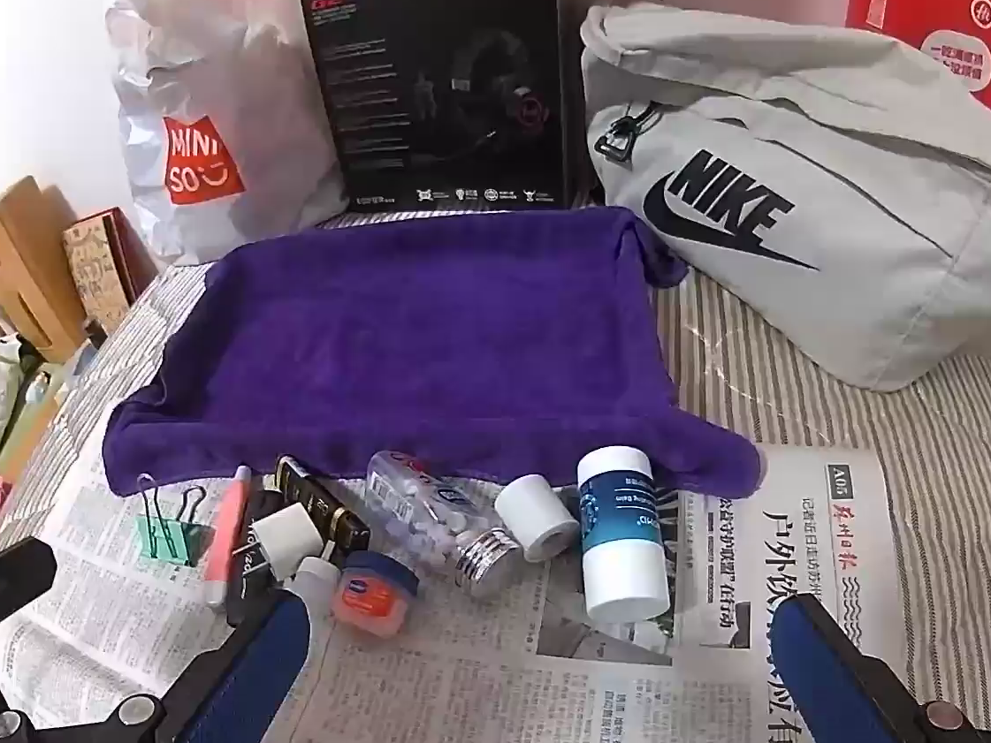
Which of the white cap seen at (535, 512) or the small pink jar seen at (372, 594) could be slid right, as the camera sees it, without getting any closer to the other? the white cap
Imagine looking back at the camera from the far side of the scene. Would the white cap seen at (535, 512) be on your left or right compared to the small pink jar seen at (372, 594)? left
